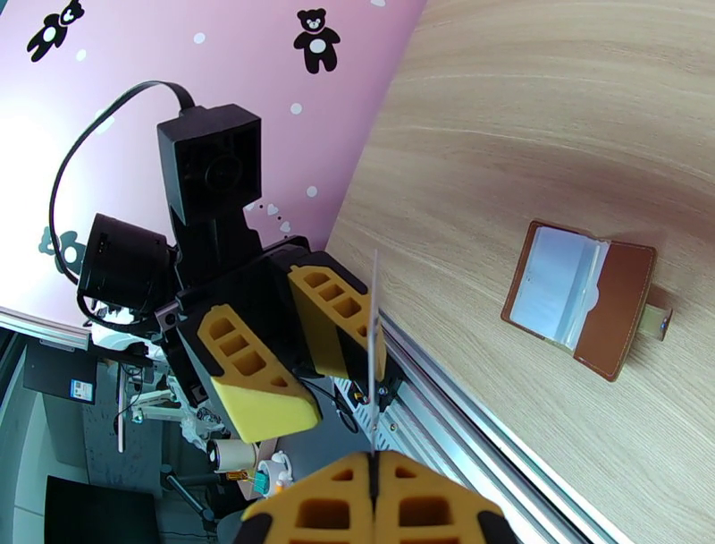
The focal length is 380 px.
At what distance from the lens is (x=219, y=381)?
12.5 cm

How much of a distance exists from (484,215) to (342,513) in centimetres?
39.0

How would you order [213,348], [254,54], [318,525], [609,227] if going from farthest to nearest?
[254,54] → [609,227] → [213,348] → [318,525]

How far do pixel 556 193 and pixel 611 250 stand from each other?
96mm

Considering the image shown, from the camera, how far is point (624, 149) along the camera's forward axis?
0.885 feet

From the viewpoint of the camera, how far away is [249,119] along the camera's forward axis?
0.473 ft

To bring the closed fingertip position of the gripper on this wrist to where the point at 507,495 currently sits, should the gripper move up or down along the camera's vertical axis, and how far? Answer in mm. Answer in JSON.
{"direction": "down", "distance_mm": 161}

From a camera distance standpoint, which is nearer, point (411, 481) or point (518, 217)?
point (411, 481)

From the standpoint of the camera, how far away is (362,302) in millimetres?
164

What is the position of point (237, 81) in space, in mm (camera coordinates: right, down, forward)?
(-251, -373, 600)

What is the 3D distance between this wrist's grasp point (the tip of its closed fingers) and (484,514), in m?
0.037

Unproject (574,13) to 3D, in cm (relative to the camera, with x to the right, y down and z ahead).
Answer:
(25.2, -33.0, 31.4)

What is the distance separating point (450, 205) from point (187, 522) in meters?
3.676

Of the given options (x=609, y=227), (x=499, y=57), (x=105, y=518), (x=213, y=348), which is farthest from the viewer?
(x=105, y=518)

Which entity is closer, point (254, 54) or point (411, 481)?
point (411, 481)

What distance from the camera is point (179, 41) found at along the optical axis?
51.4cm

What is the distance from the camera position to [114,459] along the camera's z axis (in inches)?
95.93

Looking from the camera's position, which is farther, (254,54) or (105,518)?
(105,518)

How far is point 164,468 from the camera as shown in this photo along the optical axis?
2.601 m

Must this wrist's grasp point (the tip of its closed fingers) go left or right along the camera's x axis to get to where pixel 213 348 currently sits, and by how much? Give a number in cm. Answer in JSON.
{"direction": "left", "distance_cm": 6.5}

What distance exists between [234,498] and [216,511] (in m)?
0.251

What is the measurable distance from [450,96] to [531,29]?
167 mm

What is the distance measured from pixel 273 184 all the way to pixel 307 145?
104 mm

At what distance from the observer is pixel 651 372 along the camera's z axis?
0.223 meters

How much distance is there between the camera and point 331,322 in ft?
0.515

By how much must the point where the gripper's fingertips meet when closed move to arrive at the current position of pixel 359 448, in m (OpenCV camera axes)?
(-0.019, 0.194, 0.420)

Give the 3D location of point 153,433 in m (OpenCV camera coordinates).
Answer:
(-1.819, 1.271, 2.539)
